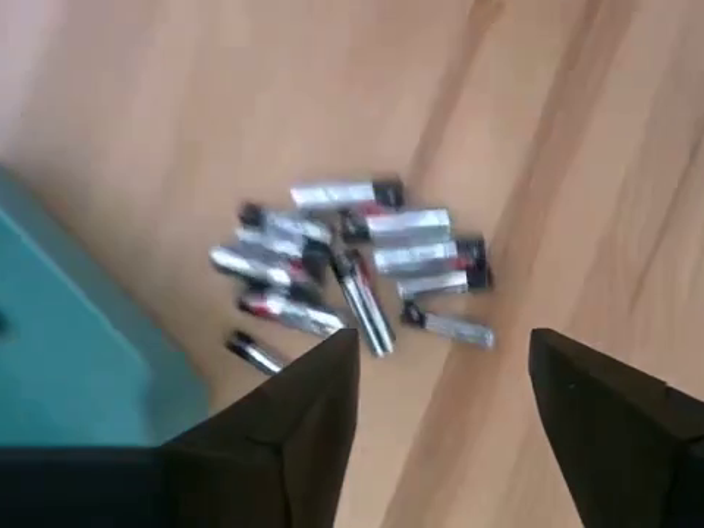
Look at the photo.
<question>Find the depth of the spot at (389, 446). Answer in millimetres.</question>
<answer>223 mm or so.</answer>
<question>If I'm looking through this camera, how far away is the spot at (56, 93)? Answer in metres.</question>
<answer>Depth: 0.246 m.</answer>
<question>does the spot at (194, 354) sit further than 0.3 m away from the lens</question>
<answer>No</answer>
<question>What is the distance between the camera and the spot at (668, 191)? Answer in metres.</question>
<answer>Around 0.207 m.</answer>
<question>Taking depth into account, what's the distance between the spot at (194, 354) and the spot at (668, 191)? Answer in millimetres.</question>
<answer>Just about 237 mm.</answer>
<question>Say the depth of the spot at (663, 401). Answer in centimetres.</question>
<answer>It's roughly 6.4 cm from the lens.</answer>
